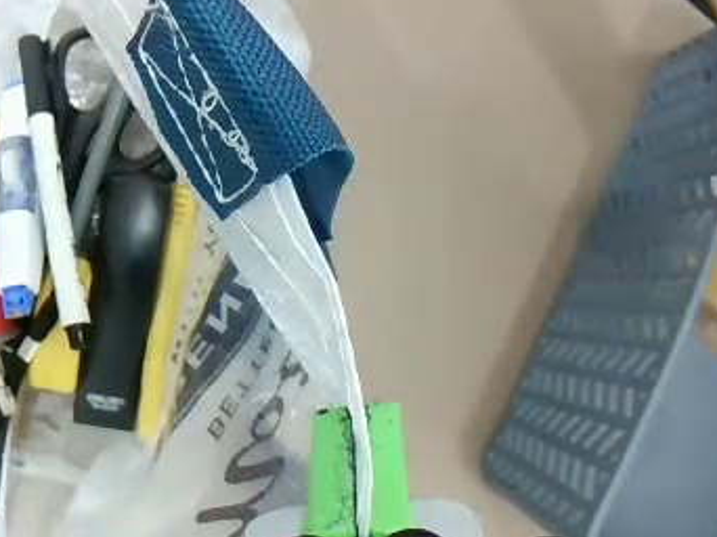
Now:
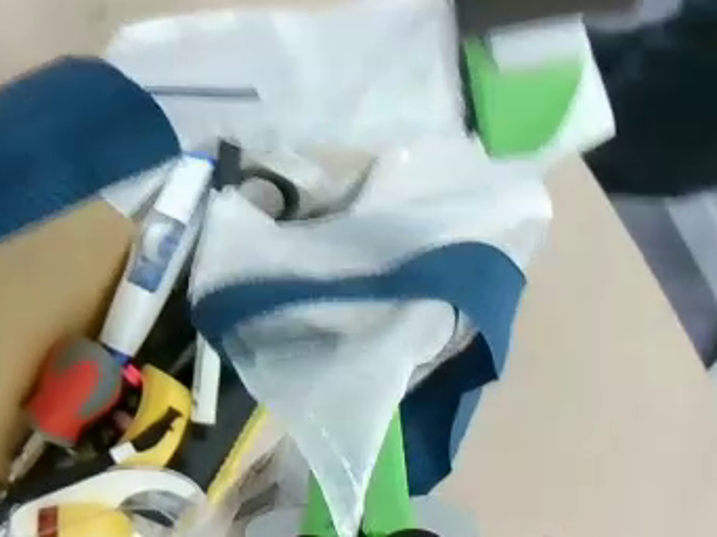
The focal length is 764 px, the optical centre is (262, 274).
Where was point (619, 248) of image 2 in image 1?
out of view
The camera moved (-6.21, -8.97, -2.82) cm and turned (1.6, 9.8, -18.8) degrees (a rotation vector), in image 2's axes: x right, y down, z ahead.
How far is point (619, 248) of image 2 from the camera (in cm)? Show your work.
In image 1: out of view, so can't triangulate
Depth ≈ 45.3 cm
